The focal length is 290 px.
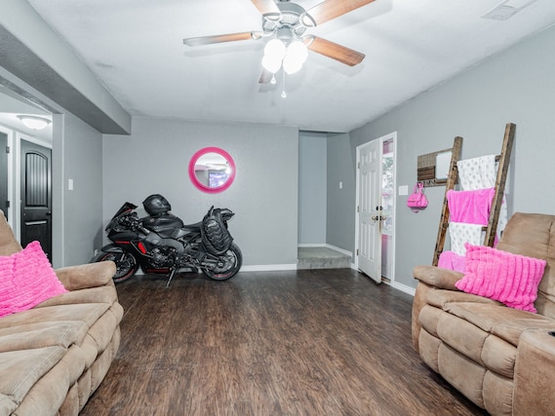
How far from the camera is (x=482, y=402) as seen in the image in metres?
1.48

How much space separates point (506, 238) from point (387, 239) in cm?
222

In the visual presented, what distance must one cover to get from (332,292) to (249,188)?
201 centimetres

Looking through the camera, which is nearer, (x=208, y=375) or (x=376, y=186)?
(x=208, y=375)

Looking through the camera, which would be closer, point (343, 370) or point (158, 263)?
point (343, 370)

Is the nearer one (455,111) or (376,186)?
(455,111)

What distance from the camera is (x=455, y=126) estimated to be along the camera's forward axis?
9.73ft

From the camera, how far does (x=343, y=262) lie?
496 cm

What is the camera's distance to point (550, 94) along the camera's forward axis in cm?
215

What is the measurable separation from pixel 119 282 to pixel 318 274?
2.82m

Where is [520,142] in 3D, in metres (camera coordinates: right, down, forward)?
(1.89, -0.51, 2.35)

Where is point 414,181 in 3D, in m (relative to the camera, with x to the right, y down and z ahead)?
(1.63, -0.32, 3.56)

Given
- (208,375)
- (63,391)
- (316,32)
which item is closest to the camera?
(63,391)

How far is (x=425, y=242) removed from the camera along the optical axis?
333cm

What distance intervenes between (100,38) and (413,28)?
2351mm

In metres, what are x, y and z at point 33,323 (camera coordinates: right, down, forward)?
(-1.15, 0.55, 1.32)

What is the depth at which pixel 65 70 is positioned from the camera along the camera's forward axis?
227 centimetres

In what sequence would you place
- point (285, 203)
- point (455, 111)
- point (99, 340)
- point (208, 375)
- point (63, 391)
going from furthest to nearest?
point (285, 203), point (455, 111), point (208, 375), point (99, 340), point (63, 391)

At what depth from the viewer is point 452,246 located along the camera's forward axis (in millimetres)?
2825

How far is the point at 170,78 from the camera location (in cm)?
291

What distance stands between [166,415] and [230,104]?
3260mm

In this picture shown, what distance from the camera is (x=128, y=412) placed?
1.45 metres

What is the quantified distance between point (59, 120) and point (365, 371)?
3697mm
